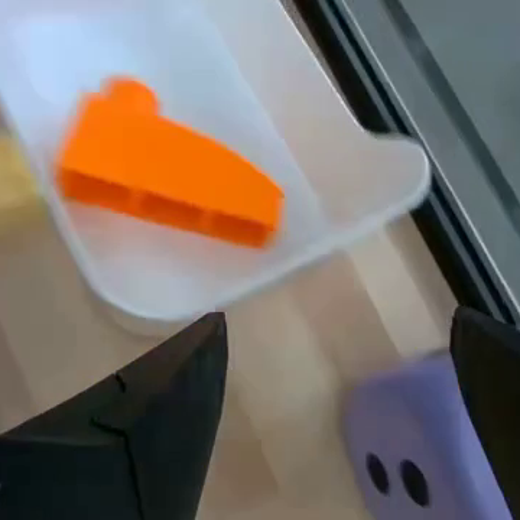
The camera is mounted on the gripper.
1. Is the orange block less than 7.8cm from where the fingers end?
no
2. distance left right from fingers to the purple die? A rough figure will do. Use a full sentence.
To be in line with the purple die, the fingertips should slide 3cm right.
3. How far past the fingertips, in the pointing direction, is the purple die? A rough figure will do. Use a full sentence.
The gripper's remaining advance to be level with the purple die is 4cm.
4. In the end effector frame, what up/down move lines me up with the purple die? A rough figure will do. Use a full sentence.
In gripper coordinates, the vertical delta from the gripper's pointing axis to the purple die is 6cm down.
